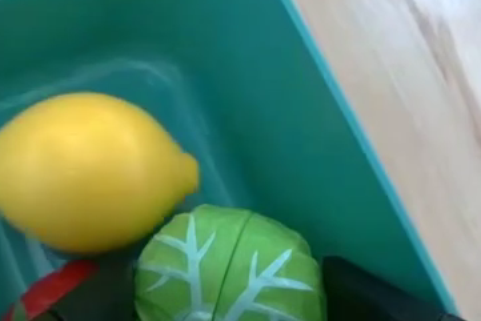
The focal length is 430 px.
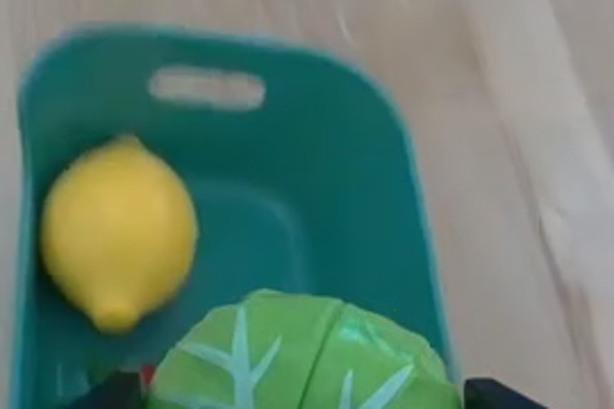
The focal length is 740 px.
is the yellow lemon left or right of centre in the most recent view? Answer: Left
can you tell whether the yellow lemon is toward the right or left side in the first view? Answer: Left
